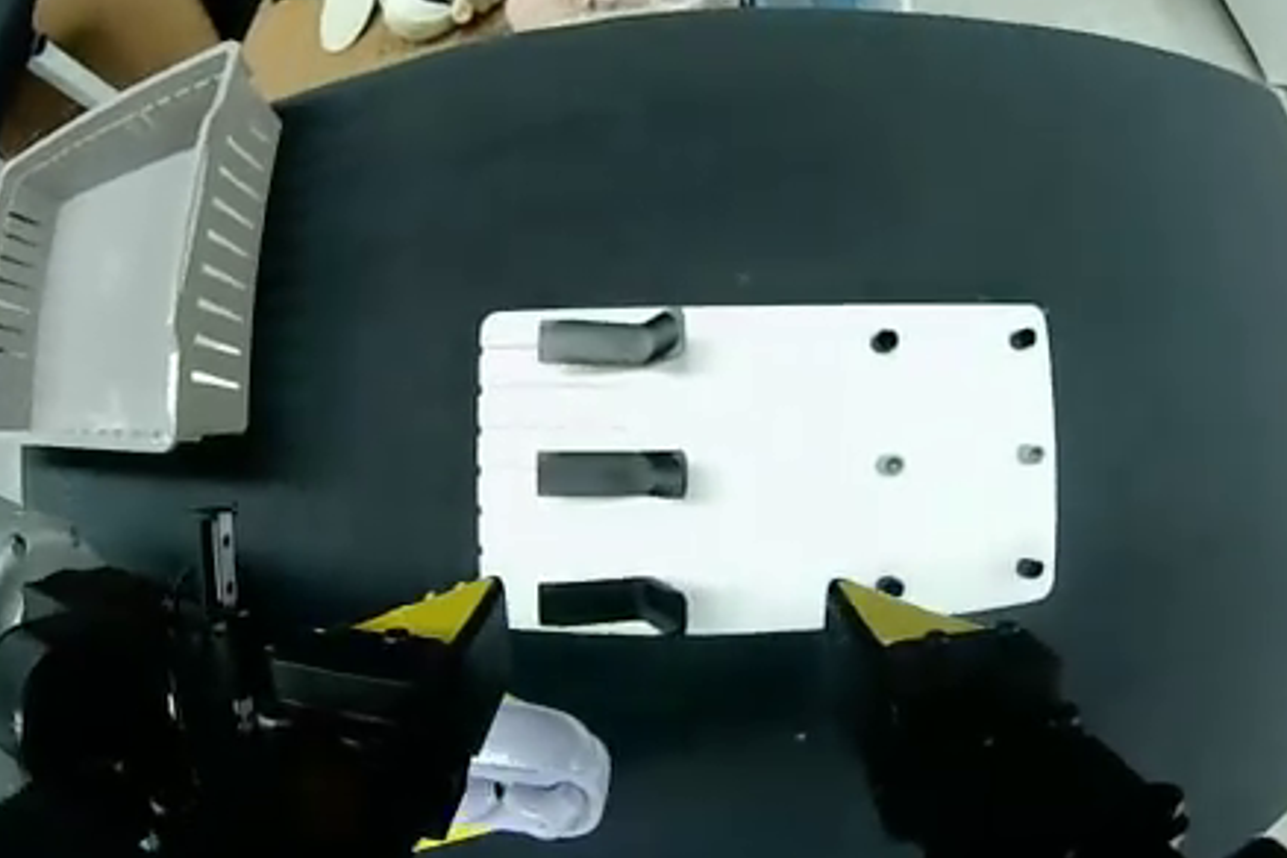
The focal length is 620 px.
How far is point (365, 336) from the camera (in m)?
0.319
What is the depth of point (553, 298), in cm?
31.6
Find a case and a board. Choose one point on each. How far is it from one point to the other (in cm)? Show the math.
Case: pixel (533, 768), depth ≈ 12.2 cm
Board: pixel (950, 471), depth ≈ 28.4 cm
Offset in the image plane ≈ 17.8 cm
Depth offset = 28.4 − 12.2 = 16.2 cm
Distance = √(offset in the image plane² + depth offset²) = √(17.8² + 16.2²) = 24.1 cm
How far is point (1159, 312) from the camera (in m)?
0.297
